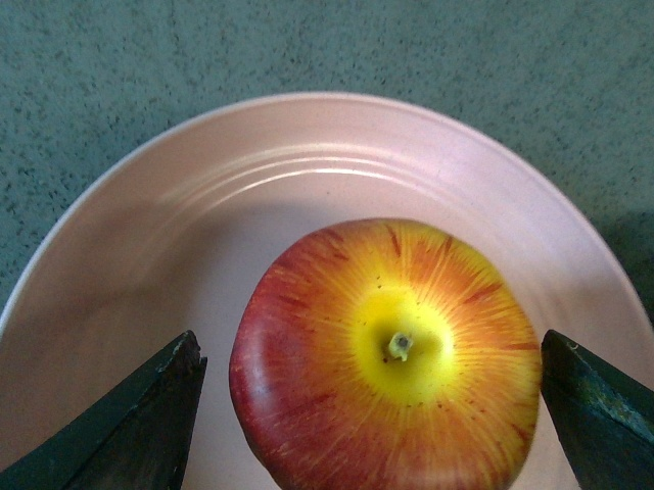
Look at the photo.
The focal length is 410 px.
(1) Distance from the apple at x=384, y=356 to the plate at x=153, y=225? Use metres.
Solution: about 0.094 metres
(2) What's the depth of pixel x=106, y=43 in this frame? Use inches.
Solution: about 7.3 inches
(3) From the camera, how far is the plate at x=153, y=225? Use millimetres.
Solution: about 136 millimetres
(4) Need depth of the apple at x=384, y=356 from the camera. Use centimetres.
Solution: about 7.9 centimetres
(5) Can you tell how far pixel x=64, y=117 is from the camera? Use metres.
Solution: about 0.167 metres
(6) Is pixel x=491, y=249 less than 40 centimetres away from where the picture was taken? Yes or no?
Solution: yes
